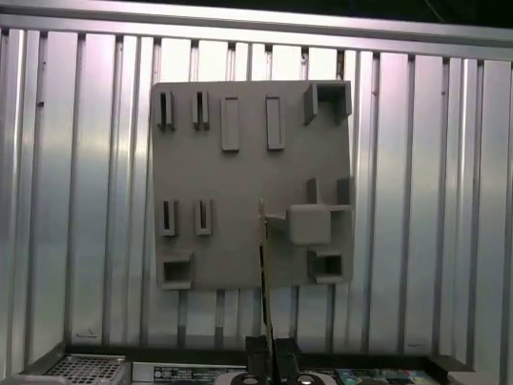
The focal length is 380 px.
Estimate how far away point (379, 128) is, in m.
0.41
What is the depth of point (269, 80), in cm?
40.9
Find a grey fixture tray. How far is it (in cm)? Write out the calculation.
Position in the image: (235, 145)
Edge pixels: (251, 82), (254, 286)
Span in pixels = sqrt((254 - 251)^2 + (286 - 82)^2) = 204 px
Actual span ≈ 21.4 cm
Distance = focal length * actual span / span in pixels = 380 * 21.4 / 204 = 39.9 cm
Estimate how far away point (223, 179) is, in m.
0.39
